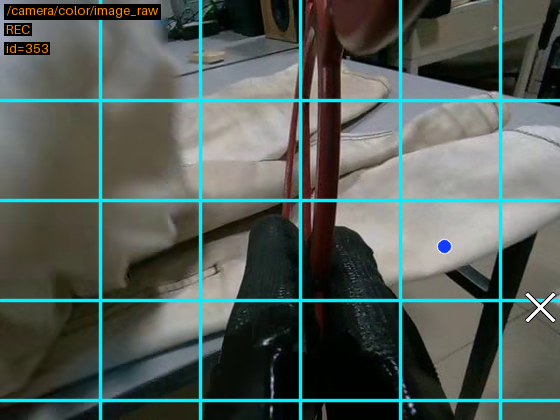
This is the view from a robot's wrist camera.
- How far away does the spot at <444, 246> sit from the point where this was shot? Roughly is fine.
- 186 mm
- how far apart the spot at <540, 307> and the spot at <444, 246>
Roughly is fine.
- 1058 mm
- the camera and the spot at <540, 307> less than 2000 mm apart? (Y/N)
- Y
